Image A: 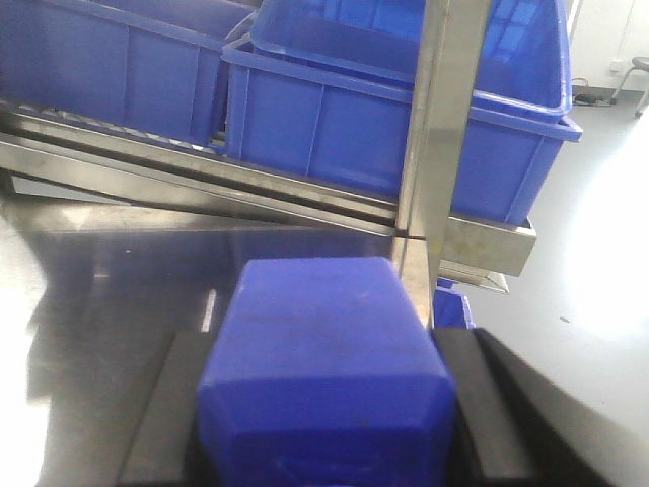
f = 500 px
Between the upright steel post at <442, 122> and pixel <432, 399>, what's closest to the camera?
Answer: pixel <432, 399>
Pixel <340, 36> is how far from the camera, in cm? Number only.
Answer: 96
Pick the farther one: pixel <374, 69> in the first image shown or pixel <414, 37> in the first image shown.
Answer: pixel <414, 37> in the first image shown
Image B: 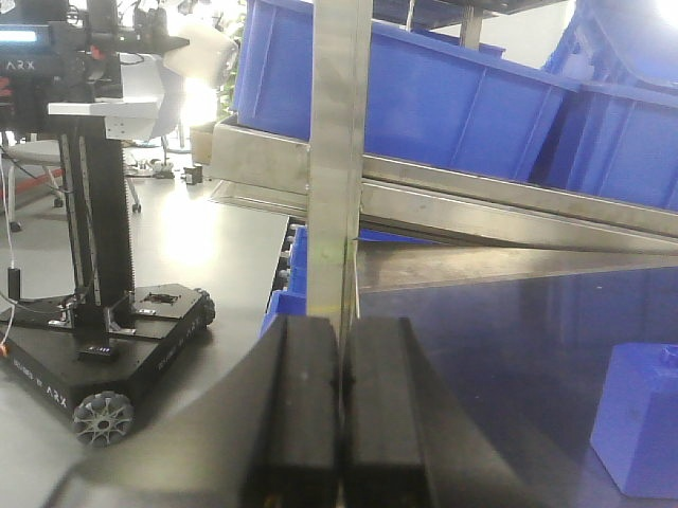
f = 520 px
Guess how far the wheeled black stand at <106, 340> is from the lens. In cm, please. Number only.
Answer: 145
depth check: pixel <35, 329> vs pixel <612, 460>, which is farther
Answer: pixel <35, 329>
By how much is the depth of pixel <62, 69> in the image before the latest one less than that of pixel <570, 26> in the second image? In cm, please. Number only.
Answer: 11
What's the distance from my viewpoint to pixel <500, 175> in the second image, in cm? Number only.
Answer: 78
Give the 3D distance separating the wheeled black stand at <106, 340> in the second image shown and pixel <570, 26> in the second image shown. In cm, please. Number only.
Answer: 133
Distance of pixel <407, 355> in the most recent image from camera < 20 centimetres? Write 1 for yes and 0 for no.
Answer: 1
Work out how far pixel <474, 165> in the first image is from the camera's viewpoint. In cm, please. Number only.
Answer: 71
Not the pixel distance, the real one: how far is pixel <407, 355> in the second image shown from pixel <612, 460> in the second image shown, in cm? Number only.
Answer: 26
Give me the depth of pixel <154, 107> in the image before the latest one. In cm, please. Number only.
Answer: 77
